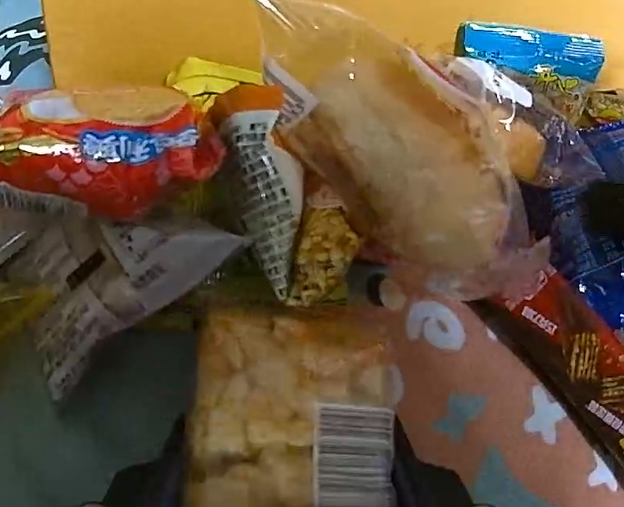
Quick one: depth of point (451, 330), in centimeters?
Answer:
16.1
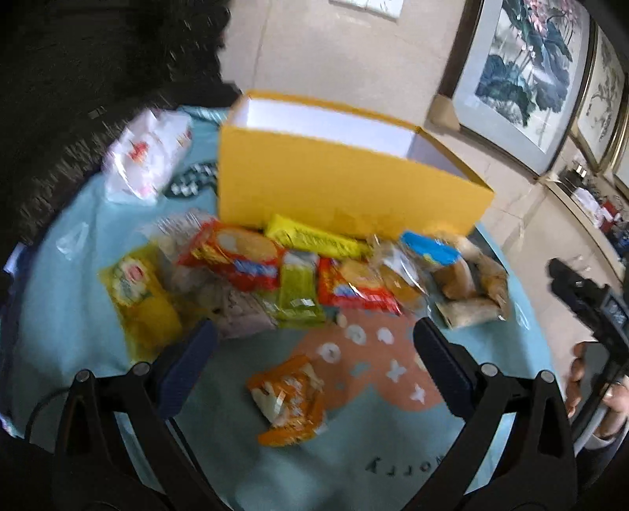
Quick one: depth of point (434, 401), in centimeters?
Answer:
16.5
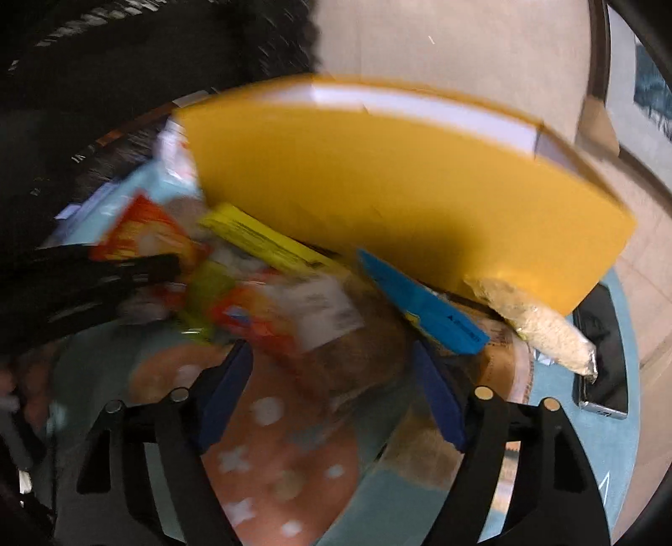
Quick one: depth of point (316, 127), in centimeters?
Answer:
12.0
